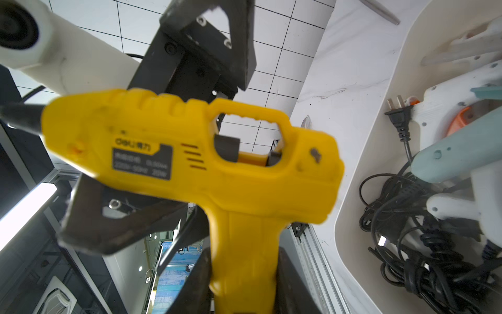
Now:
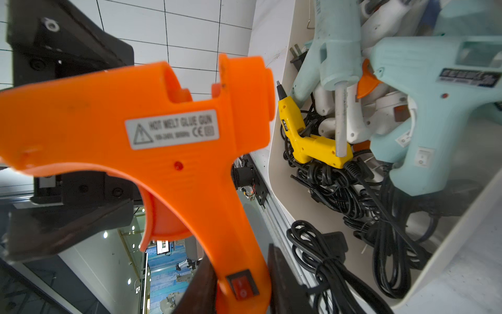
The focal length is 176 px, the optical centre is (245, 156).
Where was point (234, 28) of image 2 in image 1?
[296, 54]
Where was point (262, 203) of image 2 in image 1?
[298, 235]
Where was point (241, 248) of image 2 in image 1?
moved
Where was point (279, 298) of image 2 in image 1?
on the gripper
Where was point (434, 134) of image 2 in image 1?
out of view
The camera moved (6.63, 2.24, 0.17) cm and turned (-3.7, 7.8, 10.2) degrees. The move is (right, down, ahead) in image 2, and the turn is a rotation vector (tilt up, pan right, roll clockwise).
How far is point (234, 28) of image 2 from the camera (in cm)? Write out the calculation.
Same point in image 1: (296, 54)
Lens distortion: small, but non-square pixels can throw off triangulation
Depth by eye ≈ 62.3 cm
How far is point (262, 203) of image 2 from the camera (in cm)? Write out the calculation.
Same point in image 1: (298, 235)
Lens distortion: small, but non-square pixels can throw off triangulation
Depth by eye ≈ 57.4 cm
